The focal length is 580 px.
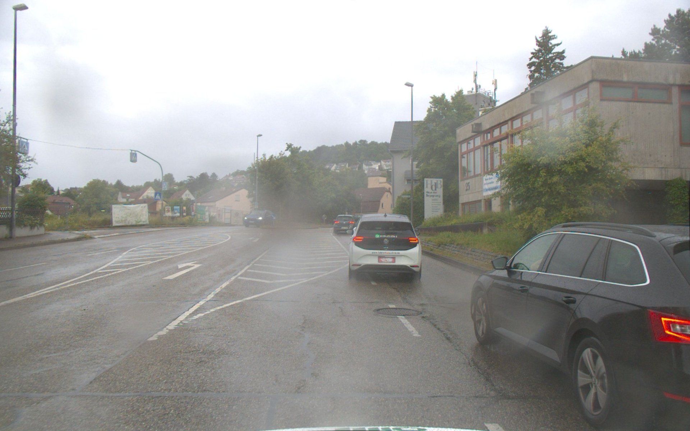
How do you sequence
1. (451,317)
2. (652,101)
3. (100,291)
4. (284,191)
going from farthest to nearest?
(284,191) → (652,101) → (100,291) → (451,317)

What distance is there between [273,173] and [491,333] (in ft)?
209

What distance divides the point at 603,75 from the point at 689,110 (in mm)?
4643

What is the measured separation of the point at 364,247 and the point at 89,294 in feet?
18.9

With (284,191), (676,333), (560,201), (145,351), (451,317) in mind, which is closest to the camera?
(676,333)

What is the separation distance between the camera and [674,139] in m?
25.1

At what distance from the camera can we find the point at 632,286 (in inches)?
165

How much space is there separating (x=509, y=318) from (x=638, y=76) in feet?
73.8

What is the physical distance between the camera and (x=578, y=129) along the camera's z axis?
562 inches

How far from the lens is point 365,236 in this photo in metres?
13.2

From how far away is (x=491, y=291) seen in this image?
275 inches

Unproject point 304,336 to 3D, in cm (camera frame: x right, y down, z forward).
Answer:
(-58, 150, 735)

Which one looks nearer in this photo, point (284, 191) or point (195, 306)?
point (195, 306)

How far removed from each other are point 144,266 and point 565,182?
11666mm

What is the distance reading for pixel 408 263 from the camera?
43.2 ft

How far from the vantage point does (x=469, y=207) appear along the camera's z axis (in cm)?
3815

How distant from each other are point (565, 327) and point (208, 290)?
7936 millimetres

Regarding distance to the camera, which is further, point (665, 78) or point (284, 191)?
point (284, 191)

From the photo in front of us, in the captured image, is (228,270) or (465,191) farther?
(465,191)

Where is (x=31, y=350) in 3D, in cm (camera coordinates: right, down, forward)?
(-357, 148, 650)

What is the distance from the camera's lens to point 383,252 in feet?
43.2

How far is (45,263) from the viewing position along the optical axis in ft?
58.2

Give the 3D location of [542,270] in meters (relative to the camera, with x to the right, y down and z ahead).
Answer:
(1.97, 0.57, 5.94)
